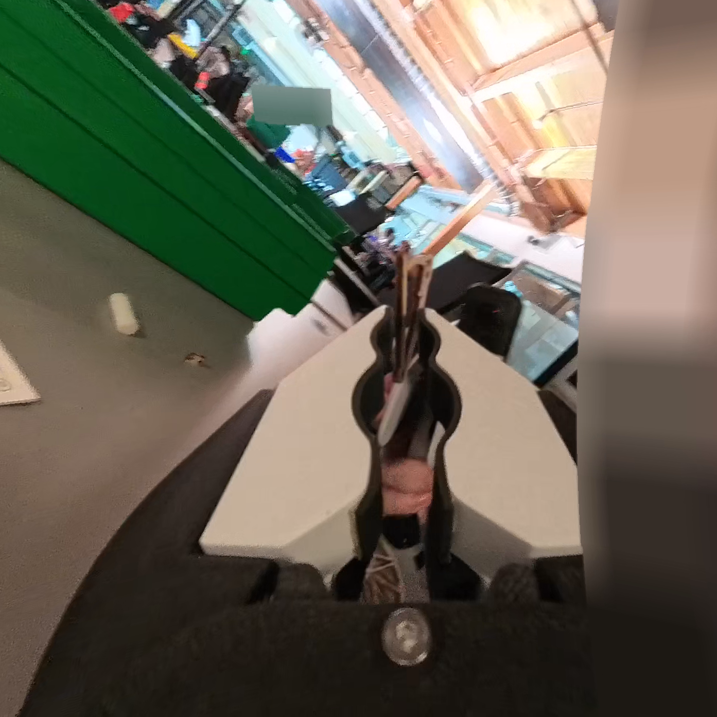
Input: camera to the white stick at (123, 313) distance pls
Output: ~25.1cm
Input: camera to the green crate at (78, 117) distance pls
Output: ~28.8cm
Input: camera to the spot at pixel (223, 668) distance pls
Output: ~5.0cm
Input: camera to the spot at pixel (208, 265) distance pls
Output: ~36.4cm
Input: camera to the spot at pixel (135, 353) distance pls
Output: ~24.6cm
